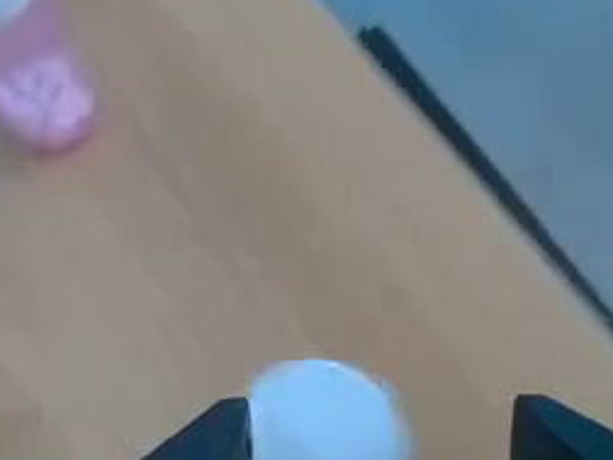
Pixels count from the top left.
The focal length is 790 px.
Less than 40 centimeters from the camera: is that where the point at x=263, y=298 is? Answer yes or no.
yes
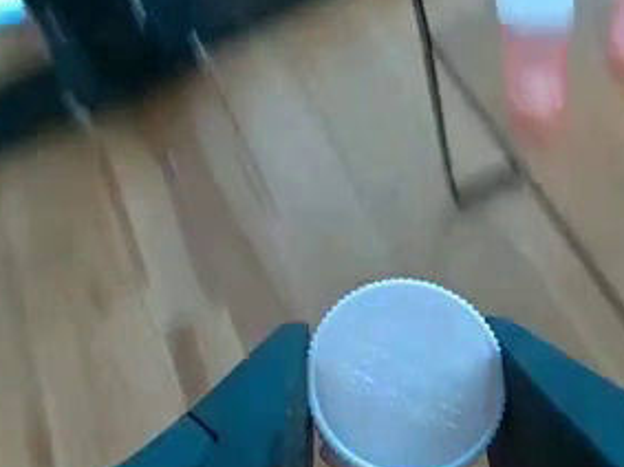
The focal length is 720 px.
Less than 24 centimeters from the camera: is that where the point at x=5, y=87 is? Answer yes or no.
no
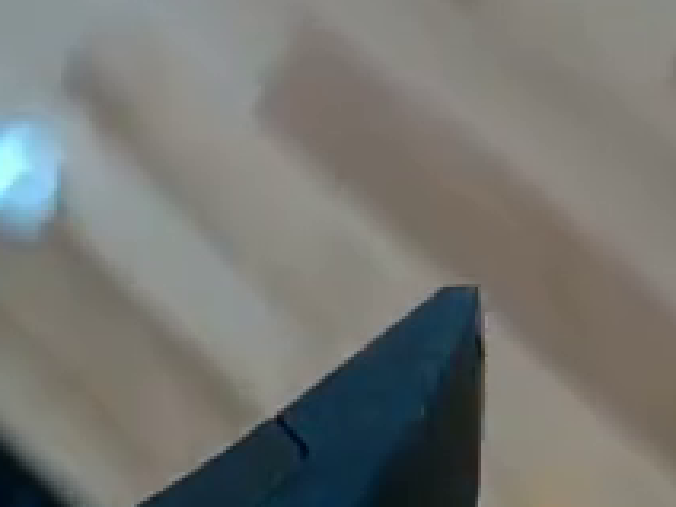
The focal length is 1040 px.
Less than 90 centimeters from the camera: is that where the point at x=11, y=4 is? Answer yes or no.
yes
